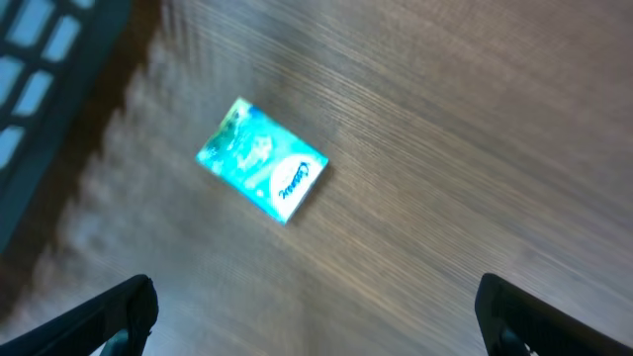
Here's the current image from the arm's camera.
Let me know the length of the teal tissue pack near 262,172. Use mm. 72 millimeters.
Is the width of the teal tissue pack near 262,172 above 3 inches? No.
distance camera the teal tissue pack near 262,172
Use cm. 20.9 centimeters.
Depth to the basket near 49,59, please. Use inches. 7.4 inches.
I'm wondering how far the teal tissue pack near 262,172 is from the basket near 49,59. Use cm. 14.1 centimeters.
